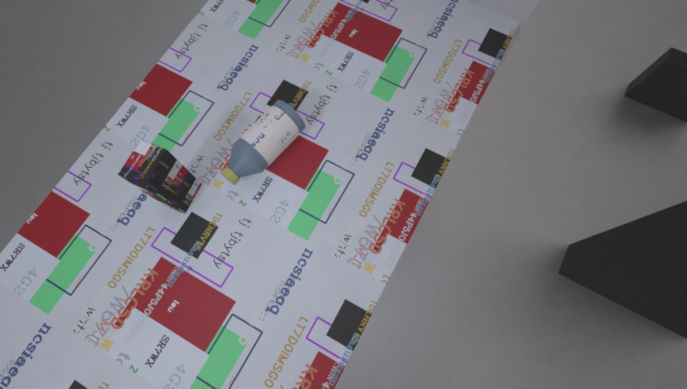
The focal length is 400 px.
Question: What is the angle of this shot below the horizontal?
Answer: 72°

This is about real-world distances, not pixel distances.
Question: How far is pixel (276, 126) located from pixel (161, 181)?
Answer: 19 centimetres

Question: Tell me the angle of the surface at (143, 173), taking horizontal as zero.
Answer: 0°

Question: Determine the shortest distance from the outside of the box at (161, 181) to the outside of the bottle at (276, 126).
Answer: 4 centimetres

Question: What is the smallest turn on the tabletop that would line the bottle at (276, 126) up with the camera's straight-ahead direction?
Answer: 42°

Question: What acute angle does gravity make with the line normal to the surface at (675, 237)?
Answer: 90°

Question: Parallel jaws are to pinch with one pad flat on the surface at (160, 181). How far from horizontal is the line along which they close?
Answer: 0°

